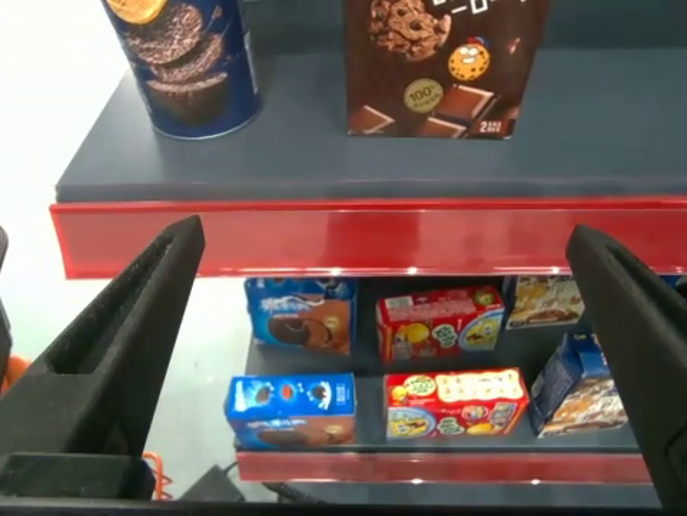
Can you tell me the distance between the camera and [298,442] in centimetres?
48.8

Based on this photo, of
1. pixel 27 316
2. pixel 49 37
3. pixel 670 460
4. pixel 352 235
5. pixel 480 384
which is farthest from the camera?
pixel 49 37

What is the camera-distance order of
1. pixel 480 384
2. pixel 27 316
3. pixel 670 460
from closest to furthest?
pixel 670 460
pixel 480 384
pixel 27 316

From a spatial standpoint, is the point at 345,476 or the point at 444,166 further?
the point at 345,476

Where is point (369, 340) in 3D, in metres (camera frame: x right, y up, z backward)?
(0.034, -0.104, -0.590)

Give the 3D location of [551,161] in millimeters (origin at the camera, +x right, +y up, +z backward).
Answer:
(104, 48, -232)

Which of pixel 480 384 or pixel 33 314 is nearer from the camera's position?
pixel 480 384

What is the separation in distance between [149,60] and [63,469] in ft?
0.677

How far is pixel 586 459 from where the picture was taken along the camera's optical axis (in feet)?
1.629

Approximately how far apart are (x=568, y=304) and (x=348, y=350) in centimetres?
27.9

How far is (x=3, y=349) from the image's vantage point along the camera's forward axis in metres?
0.306

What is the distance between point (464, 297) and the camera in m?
0.531

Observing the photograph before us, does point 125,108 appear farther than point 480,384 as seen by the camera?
No

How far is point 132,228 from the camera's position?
8.91 inches

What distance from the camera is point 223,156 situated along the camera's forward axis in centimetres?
24.0

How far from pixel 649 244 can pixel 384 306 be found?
0.325 m

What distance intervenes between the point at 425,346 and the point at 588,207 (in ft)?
1.176

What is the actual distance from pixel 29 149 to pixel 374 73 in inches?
69.50

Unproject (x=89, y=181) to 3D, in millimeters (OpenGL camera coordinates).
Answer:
(-125, 38, -231)

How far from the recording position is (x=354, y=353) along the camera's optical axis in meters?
0.582

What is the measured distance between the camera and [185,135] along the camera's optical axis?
0.250 meters

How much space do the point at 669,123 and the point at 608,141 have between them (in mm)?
41

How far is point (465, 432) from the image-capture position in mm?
496
